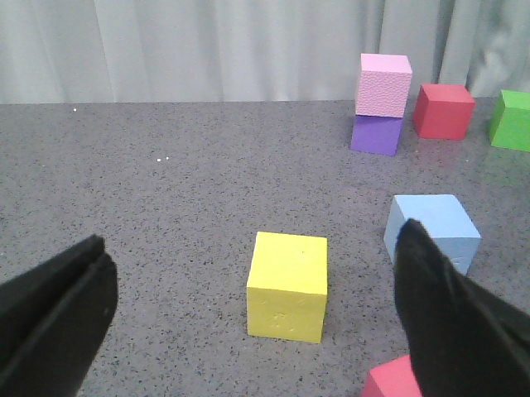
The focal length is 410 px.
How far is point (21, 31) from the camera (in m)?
0.63
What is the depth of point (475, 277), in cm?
38.8
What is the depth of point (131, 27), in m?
0.63
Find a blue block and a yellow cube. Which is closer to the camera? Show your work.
Blue block: at (440, 212), depth ≈ 37.2 cm
Yellow cube: at (287, 277), depth ≈ 30.9 cm
Depths: 30.9 < 37.2
Closer to the camera: yellow cube
